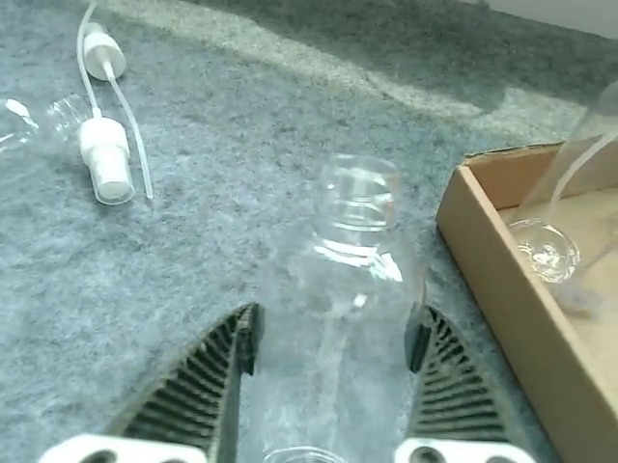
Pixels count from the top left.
Prompt: Which of the two, pixel [223, 247] or pixel [570, 422], is further from the camera?
Response: Pixel [223, 247]

Prompt: Could you check which is nearer to the camera, pixel [532, 329] or pixel [433, 165]?
Response: Pixel [532, 329]

Prompt: pixel [104, 379] further than 9.8 cm from cam
Response: Yes

Prompt: Give me the range from the camera to pixel [34, 218].
Response: 20.7 cm

